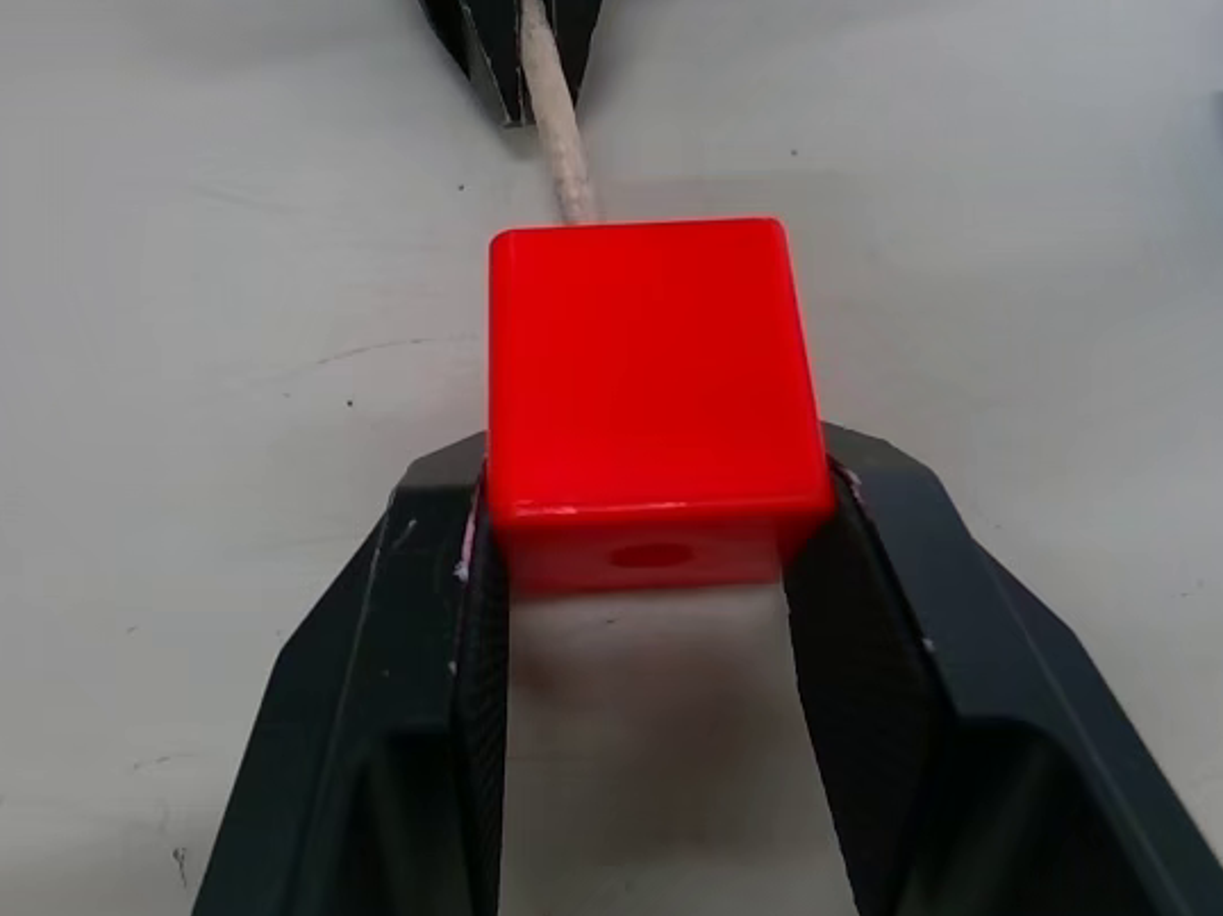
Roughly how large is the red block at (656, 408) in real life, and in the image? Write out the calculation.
True size ≈ 3.6 cm
Edge pixels: (648, 225), (665, 586)
Apparent size = √((665 - 648)² + (586 - 225)²) = 361 px
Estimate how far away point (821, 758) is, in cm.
7.9
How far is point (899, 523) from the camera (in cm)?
6.9
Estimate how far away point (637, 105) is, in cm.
12.1
